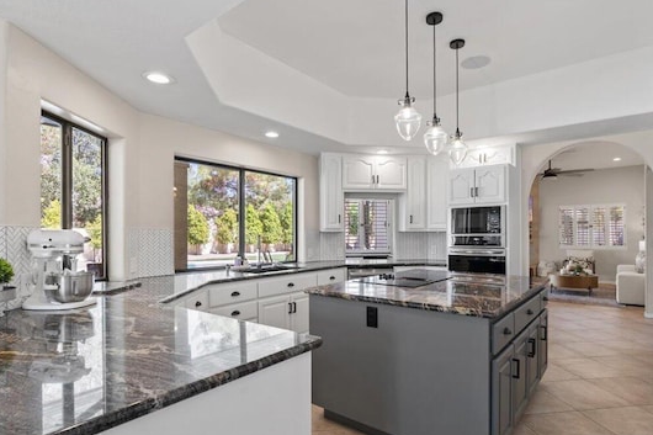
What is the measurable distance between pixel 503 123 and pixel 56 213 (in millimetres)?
4091

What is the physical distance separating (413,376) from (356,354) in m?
0.39

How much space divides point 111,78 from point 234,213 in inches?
77.6

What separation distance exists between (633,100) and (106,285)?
460 centimetres

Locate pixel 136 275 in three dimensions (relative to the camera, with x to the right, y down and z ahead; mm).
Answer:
(-1638, 507, 3322)

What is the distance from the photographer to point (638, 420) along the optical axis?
7.77 feet

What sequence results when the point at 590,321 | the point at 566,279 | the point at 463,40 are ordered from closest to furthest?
the point at 463,40 < the point at 590,321 < the point at 566,279

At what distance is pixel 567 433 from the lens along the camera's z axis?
224 centimetres

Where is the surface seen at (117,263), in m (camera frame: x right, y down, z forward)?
(-1.71, 0.38, 3.17)

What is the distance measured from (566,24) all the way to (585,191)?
7.78 meters

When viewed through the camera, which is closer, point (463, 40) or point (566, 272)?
point (463, 40)

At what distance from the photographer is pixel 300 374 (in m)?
1.24

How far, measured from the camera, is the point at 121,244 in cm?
318

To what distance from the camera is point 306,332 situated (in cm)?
414

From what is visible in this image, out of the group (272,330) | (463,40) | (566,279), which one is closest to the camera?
(272,330)

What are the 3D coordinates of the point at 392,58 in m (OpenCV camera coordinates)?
(0.61, -1.45, 3.45)

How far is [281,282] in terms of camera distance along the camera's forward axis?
3.89 meters

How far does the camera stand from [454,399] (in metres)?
1.90

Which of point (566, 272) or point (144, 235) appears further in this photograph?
point (566, 272)

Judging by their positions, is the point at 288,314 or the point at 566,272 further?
the point at 566,272

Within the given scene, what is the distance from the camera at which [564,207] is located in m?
9.26

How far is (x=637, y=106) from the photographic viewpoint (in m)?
3.20

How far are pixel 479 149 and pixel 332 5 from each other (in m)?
2.73
